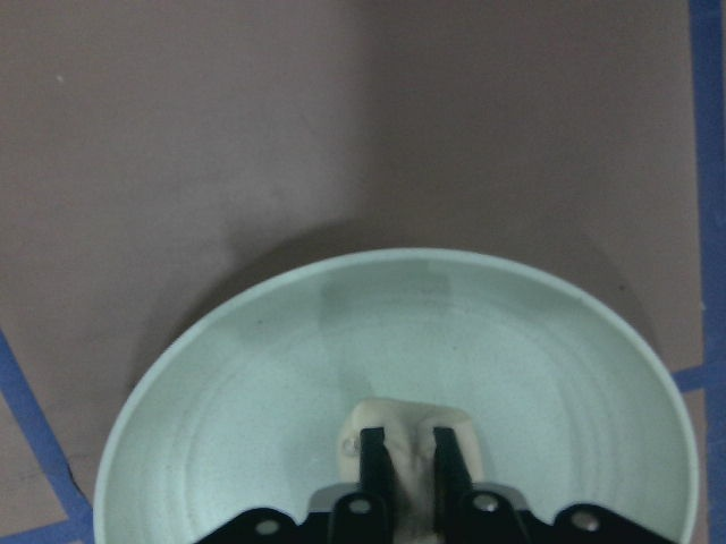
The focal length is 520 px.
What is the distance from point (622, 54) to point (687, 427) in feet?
0.388

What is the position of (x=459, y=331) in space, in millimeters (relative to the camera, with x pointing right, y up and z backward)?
(31, -20, -176)

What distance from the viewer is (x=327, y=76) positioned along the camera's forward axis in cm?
15.5

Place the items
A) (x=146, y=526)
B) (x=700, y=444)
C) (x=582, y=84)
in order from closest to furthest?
(x=582, y=84) < (x=146, y=526) < (x=700, y=444)

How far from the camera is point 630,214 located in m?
0.173

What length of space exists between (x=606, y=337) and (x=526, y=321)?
0.024 m

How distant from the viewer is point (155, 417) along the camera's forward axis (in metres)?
0.166

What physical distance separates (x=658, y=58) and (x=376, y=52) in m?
0.086

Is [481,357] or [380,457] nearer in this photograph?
[380,457]

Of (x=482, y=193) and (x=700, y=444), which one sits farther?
(x=700, y=444)

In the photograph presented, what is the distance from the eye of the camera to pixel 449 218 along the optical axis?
0.555 feet

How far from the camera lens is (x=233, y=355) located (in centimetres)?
17.0

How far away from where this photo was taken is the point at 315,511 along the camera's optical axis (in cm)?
11.9

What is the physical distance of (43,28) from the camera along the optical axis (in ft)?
0.482

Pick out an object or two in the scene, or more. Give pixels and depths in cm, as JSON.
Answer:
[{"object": "plate", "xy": [228, 375], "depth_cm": 17.4}]

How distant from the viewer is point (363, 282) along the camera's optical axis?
0.161m

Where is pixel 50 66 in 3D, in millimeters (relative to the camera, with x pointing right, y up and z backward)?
(-91, 59, -150)

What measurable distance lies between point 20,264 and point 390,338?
4.75 inches
